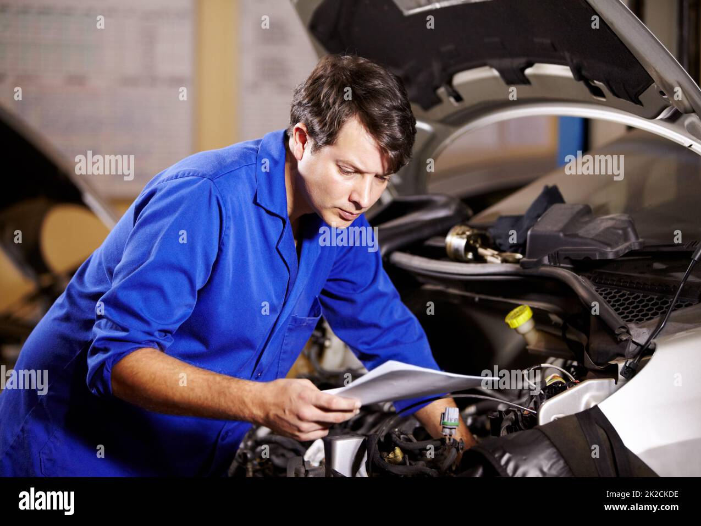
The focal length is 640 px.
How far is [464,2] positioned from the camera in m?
1.45

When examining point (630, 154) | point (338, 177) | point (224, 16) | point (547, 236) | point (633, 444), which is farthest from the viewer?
point (224, 16)

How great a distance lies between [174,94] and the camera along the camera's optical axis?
4157mm

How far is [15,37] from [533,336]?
13.1ft

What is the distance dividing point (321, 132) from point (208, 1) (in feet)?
11.5

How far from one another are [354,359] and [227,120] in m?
2.71

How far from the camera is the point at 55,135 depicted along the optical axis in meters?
4.15

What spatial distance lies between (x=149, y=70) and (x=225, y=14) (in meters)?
0.61

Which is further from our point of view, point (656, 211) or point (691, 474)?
point (656, 211)

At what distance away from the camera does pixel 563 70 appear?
1.47 metres

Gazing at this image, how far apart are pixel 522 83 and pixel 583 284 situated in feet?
2.15

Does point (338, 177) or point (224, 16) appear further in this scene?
point (224, 16)

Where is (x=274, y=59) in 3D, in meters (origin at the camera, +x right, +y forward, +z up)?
(-0.49, 4.18, 1.32)

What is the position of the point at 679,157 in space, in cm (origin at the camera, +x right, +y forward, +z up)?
(82, 161, 27)

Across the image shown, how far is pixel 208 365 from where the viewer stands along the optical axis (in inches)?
46.5

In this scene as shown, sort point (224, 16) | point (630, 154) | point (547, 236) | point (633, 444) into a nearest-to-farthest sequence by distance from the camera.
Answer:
point (633, 444)
point (547, 236)
point (630, 154)
point (224, 16)

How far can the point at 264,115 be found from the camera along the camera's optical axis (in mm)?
4158

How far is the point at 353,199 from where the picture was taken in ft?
3.62

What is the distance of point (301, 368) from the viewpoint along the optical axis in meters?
2.14

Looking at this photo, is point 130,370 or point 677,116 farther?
point 677,116

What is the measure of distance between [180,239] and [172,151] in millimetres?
3381

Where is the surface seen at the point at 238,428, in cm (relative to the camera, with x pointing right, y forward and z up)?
(-23, 130, -34)

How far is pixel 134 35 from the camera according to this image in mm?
4132
